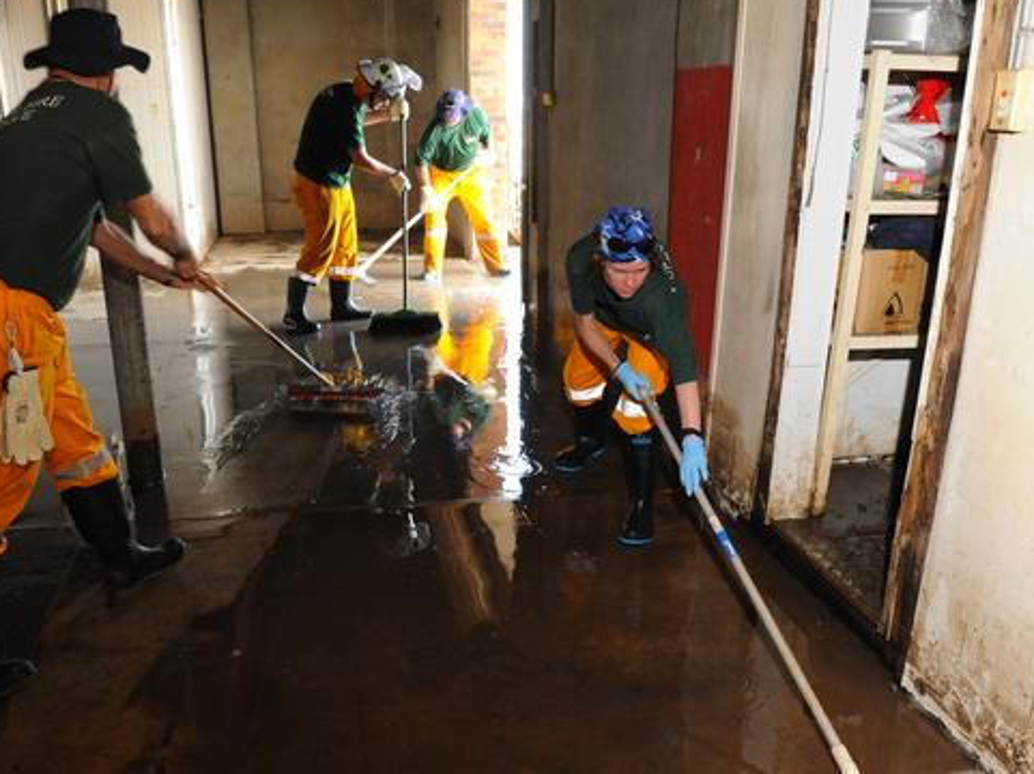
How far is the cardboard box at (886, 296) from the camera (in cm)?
328.3
